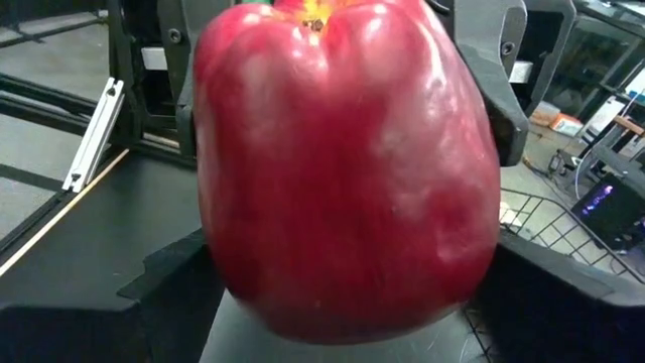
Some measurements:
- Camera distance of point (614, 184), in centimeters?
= 265.1
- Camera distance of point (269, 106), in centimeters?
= 6.3
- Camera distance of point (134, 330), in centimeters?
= 5.8
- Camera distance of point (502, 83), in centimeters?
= 10.6
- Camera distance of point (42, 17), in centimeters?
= 248.2
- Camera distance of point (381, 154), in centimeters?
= 6.4
